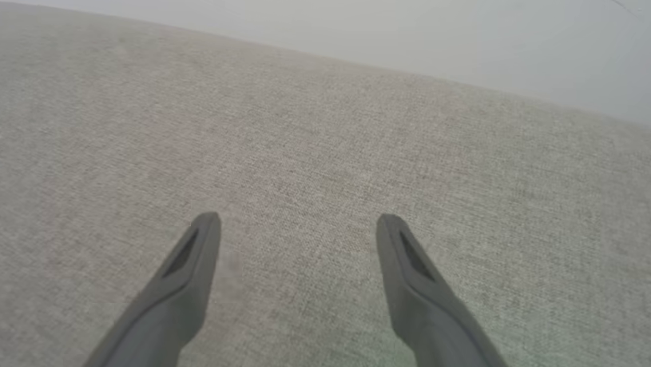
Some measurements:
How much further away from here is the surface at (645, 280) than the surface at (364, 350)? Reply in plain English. About 0.9 inches further away.
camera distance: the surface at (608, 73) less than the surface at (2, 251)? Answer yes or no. No.
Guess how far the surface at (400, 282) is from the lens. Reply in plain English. Somewhere near 3.4 inches.
